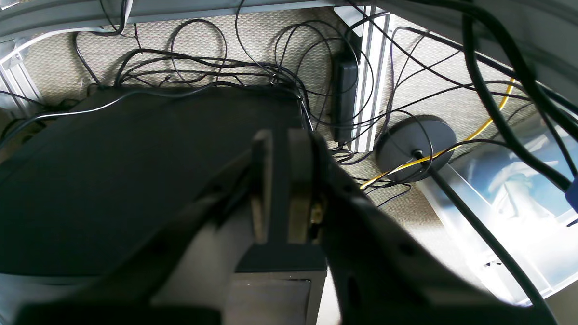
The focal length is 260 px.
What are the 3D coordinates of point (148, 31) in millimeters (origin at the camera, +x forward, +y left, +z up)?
(561, 305, 284)

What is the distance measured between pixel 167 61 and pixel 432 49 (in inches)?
24.30

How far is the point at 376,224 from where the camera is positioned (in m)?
0.070

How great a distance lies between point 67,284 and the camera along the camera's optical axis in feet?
0.816

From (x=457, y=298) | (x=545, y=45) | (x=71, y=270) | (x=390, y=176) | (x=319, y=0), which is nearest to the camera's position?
(x=457, y=298)

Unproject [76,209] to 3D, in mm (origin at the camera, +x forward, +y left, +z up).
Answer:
(304, 250, -55)

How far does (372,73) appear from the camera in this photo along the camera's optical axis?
0.592m

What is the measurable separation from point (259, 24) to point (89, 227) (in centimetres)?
48.6

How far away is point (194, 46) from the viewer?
0.584m

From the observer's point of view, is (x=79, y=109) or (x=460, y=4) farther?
(x=79, y=109)

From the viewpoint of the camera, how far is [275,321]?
0.321 m

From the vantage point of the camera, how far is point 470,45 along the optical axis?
223 millimetres

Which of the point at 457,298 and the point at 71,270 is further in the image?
the point at 71,270

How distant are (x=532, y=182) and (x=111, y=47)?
112.9 centimetres

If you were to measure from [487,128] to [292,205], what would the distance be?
0.880 metres

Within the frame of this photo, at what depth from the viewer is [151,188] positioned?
332 mm

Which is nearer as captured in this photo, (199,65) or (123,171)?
(123,171)

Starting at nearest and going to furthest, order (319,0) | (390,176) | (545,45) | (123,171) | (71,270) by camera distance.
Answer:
(545,45)
(71,270)
(123,171)
(319,0)
(390,176)

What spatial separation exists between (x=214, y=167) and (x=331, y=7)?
41.9 cm

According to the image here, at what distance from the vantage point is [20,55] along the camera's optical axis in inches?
22.37

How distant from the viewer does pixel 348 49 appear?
22.86 inches

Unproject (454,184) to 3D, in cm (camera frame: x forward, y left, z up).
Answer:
(82.0, -51.8, -7.0)

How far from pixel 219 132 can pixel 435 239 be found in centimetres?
91.8
